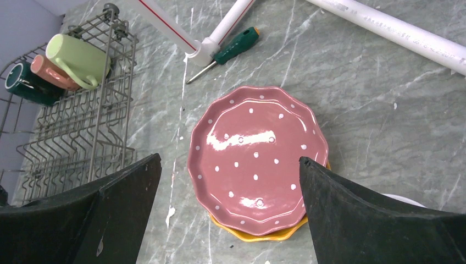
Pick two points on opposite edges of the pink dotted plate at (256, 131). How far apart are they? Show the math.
Actual size ~ 19.5 cm
Edge pixels: (226, 226), (283, 91)
Apparent size = sqrt((283 - 226)**2 + (226 - 91)**2) = 147 px
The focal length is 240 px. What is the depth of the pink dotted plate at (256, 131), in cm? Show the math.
Distance from the camera = focal length * actual size / apparent size = 240 * 19.5 / 147 = 31.8 cm
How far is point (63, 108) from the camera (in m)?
0.609
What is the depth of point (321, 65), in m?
0.355
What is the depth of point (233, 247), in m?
0.338
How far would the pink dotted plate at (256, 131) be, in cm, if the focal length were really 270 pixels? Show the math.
Distance from the camera = focal length * actual size / apparent size = 270 * 19.5 / 147 = 35.8 cm
